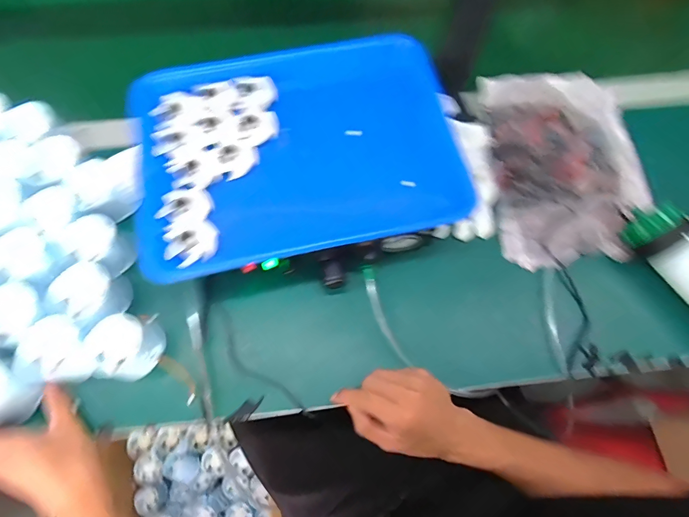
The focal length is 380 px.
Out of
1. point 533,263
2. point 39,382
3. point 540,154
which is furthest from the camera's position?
point 540,154

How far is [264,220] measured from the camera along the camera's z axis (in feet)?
1.347

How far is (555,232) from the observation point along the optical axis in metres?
0.467

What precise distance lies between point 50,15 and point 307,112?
596 mm

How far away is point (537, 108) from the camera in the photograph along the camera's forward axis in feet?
1.676

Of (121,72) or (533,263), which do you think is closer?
(533,263)

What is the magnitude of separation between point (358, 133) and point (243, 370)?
294 mm

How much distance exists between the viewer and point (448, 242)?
0.466m

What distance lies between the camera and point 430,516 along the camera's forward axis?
1.454 feet

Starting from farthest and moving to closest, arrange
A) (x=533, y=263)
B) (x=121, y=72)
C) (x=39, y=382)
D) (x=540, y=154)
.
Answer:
(x=121, y=72) → (x=540, y=154) → (x=533, y=263) → (x=39, y=382)

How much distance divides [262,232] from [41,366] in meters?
0.250

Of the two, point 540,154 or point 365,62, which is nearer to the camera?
point 365,62

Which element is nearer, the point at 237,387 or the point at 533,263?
the point at 237,387

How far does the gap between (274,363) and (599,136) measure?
519 mm

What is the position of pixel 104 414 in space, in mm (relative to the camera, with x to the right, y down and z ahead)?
(-249, 163, 391)

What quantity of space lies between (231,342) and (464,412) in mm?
260

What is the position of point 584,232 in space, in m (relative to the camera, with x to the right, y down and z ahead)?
(0.298, -0.032, 0.466)

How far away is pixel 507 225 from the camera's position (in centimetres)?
47.2

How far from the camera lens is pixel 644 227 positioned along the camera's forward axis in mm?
433

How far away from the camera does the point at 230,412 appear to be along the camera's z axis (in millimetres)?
392

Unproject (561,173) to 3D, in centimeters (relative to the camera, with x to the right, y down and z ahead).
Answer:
(28.9, -11.3, 50.0)

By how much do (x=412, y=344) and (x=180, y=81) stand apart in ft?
1.298

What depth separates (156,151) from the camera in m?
0.399
